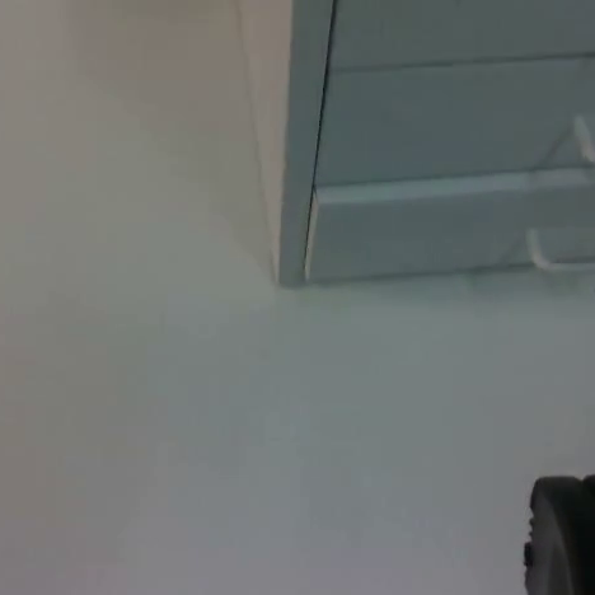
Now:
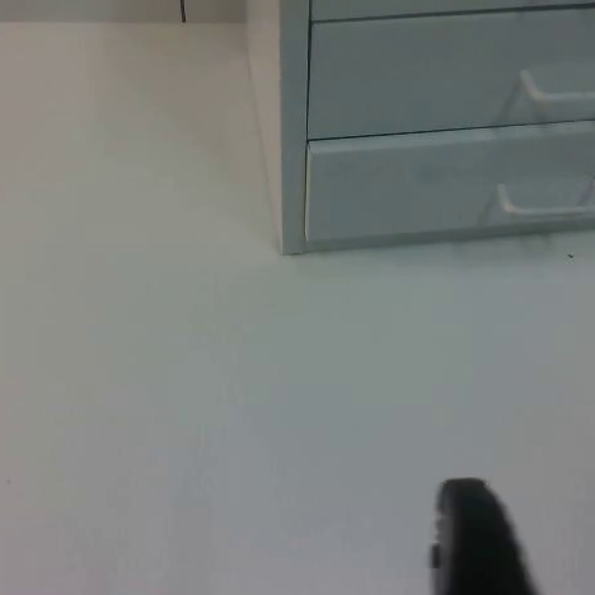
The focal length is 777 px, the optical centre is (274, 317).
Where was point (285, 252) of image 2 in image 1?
[282, 284]
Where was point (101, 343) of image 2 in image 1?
[73, 401]
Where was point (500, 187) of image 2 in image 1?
[531, 230]
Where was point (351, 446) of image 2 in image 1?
[352, 539]
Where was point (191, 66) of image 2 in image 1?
[173, 22]
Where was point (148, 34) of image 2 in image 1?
out of view
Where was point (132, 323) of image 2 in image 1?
[109, 375]
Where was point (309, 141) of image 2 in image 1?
[316, 187]
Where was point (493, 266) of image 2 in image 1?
[514, 308]
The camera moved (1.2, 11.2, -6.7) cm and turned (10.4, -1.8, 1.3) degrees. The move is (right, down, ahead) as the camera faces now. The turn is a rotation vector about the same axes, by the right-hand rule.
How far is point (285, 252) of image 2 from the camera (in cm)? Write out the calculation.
Match in image 1: (282, 284)
Lens distortion: small
Corrected for the turn = (282, 284) rotated by (-10.4, 1.8, -1.3) degrees = (308, 425)
Parallax in y = 425 − 252 = 173 px
Pixels from centre = 425 − 317 = 108 px
Depth = (focal length × move down − pixels from centre × move ahead) ÷ parallax = (777 × 11.2 − 108 × (-6.7)) ÷ 173 = (8702.4 − (-723.6)) ÷ 173 = 9426 ÷ 173 = 54.5 cm
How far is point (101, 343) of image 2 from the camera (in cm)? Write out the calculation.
Match in image 1: (73, 401)
Lens distortion: small
Corrected for the turn = (73, 401) rotated by (-10.4, 1.8, -1.3) degrees = (96, 551)
Parallax in y = 551 − 343 = 208 px
Pixels from centre = 551 − 317 = 234 px
Depth = (focal length × move down − pixels from centre × move ahead) ÷ parallax = (777 × 11.2 − 234 × (-6.7)) ÷ 208 = (8702.4 − (-1567.8)) ÷ 208 = 10270.2 ÷ 208 = 49.4 cm
